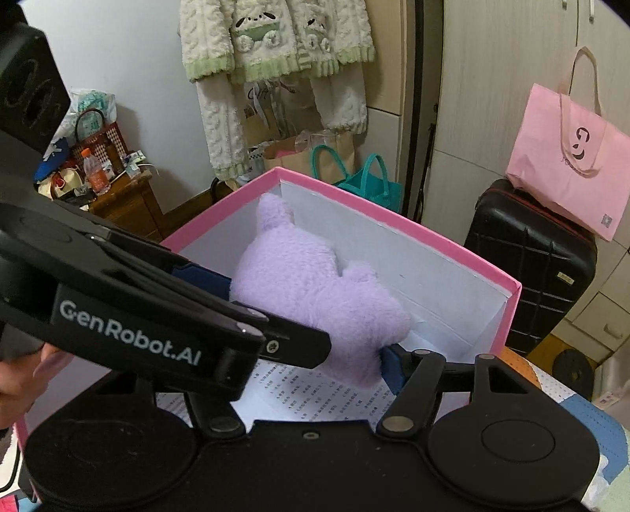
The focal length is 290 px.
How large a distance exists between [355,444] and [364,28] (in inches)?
37.41

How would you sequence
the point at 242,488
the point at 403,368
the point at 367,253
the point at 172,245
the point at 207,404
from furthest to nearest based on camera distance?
1. the point at 367,253
2. the point at 172,245
3. the point at 403,368
4. the point at 207,404
5. the point at 242,488

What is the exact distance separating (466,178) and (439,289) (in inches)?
29.40

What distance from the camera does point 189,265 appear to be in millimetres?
154

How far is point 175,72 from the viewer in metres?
0.960

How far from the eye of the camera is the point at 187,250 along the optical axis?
199 millimetres

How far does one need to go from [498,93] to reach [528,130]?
15.2cm

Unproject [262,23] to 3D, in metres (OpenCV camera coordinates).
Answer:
(-0.118, -0.621, 0.521)

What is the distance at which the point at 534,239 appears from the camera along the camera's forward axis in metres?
0.514

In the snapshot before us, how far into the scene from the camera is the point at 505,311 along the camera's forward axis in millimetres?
146

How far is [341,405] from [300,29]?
33.67 inches

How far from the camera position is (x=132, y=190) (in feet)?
2.719

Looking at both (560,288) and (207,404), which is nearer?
(207,404)

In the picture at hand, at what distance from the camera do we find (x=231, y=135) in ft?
2.485

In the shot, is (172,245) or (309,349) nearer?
(309,349)

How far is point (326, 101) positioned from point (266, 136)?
16.63 inches

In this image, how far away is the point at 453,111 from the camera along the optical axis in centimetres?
65.4

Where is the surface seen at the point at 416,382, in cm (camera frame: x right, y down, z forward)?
(3.0, 3.1, 7.5)

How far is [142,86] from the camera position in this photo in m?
0.897

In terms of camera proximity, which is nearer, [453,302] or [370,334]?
[370,334]

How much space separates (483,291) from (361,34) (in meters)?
0.848

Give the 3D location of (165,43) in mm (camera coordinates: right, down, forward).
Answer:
(-605, -969, 835)

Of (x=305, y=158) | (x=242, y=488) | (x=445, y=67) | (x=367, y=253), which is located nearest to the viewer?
(x=242, y=488)
